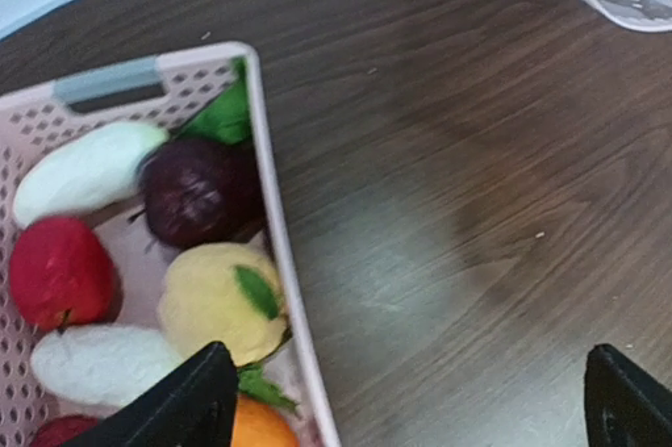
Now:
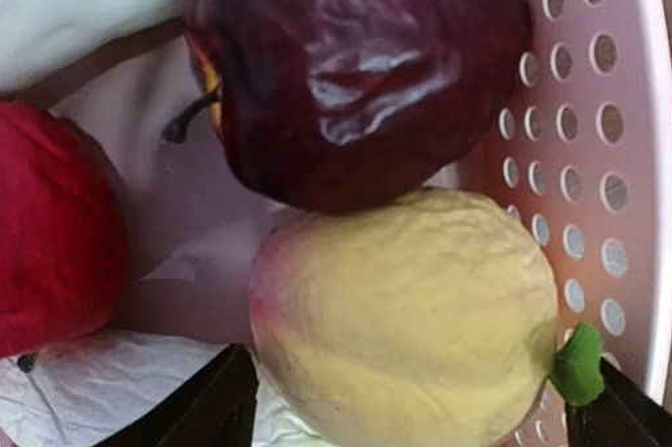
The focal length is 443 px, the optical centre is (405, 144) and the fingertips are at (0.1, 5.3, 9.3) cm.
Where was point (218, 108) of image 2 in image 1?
[145, 214]
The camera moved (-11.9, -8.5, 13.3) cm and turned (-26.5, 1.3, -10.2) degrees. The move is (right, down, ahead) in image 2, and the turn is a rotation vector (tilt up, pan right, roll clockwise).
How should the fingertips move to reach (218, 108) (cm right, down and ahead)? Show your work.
Match in image 1: (145, 214)
Lens distortion: too large to triangulate
Depth by eye ≈ 8.3 cm
Right of the camera ≈ -3.8 cm
Down from the camera ≈ -0.7 cm
Offset = (right, down, depth) − fingertips = (-3.8, -0.7, 8.3) − (0.1, 5.3, 9.3) = (-3.9, -6.0, -1.0) cm
Between the fingers? no
